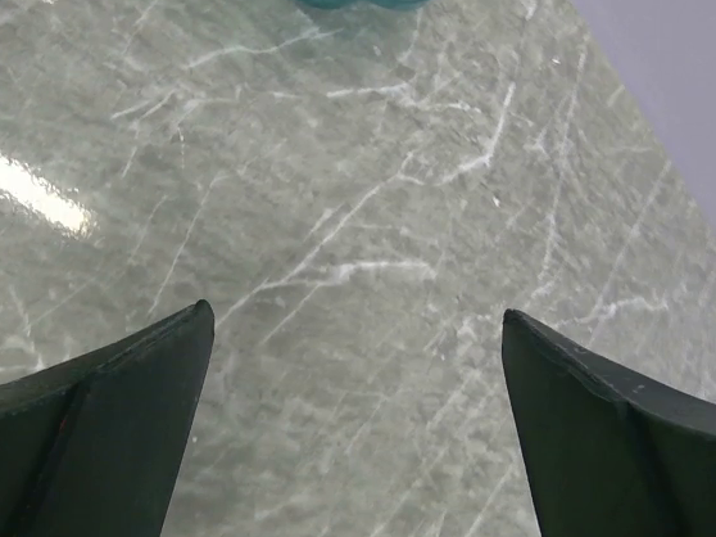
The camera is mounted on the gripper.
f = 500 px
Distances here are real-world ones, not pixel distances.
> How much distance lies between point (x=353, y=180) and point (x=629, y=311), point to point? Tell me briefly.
17 inches or so.
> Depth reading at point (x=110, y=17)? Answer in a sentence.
Point (x=110, y=17) sits about 11 inches away.
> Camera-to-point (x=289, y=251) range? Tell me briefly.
Somewhere near 14 inches.
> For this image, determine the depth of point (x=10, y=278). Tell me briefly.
Approximately 10 inches.
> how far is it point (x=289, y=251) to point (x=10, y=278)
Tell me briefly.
approx 6 inches
